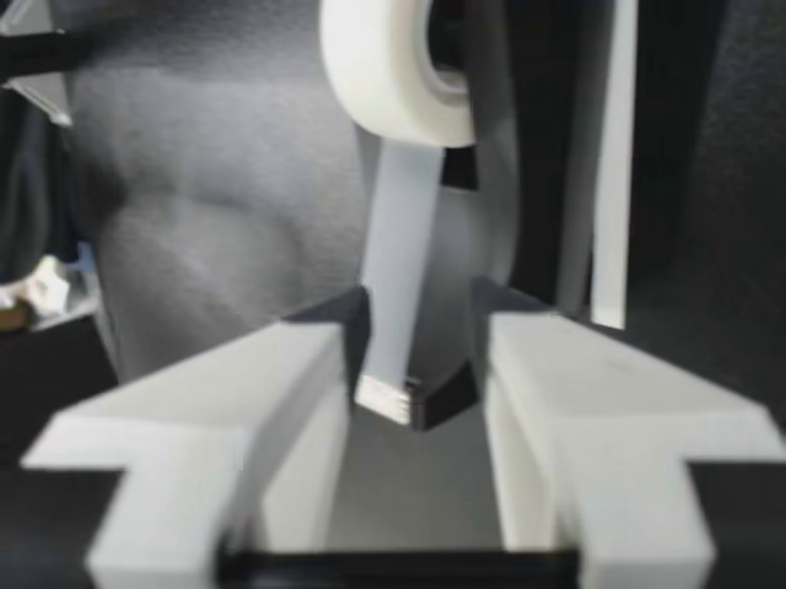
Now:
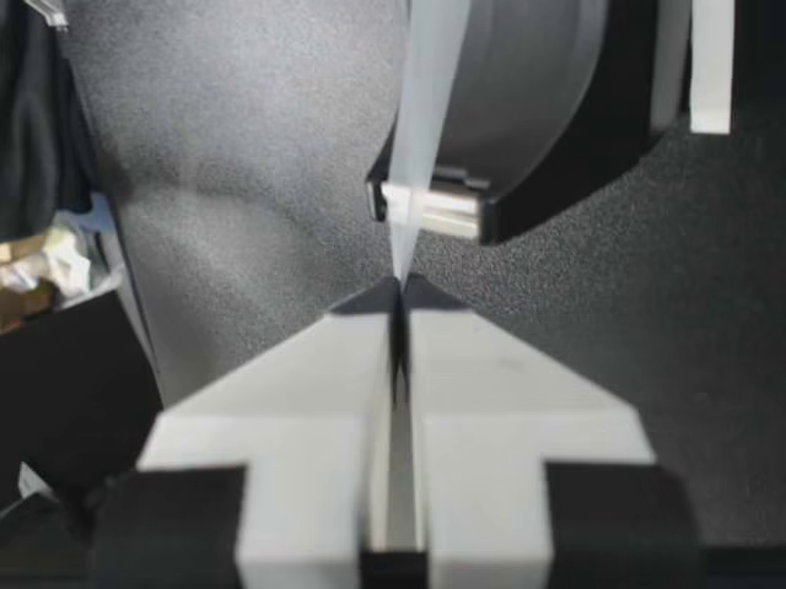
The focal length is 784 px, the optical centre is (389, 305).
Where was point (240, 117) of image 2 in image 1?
[227, 236]
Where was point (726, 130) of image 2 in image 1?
[619, 325]
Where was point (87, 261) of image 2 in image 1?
[66, 285]
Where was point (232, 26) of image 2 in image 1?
[225, 163]
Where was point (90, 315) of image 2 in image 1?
[65, 338]
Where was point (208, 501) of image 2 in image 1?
on the gripper
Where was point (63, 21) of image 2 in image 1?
[68, 121]
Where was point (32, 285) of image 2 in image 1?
[8, 304]
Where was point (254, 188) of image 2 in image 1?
[237, 296]
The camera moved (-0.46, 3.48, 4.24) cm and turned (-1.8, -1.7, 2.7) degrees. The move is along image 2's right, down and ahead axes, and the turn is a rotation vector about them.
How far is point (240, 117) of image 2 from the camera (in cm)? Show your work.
In image 1: (227, 236)
Lens distortion: small
Without the rotation = (227, 236) rotated by (1.8, 1.7, -2.7) degrees = (247, 219)
Parallax in y = 219 - 117 = 102 px
Pixels from centre = 219 - 305 = -86 px
Depth = (focal length · move down - pixels from centre · move ahead) / parallax = (784 · 3.48 - (-86) · 4.24) / 102 = (2728.32 - (-364.64)) / 102 = 3092.96 / 102 = 30.3 cm
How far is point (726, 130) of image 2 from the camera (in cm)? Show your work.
In image 1: (619, 325)
Lens distortion: small
Without the rotation = (619, 325) rotated by (1.8, 1.7, -2.7) degrees = (645, 289)
Parallax in y = 289 - 130 = 159 px
Pixels from centre = 289 - 305 = -16 px
Depth = (focal length · move down - pixels from centre · move ahead) / parallax = (784 · 3.48 - (-16) · 4.24) / 159 = (2728.32 - (-67.84)) / 159 = 2796.16 / 159 = 17.6 cm
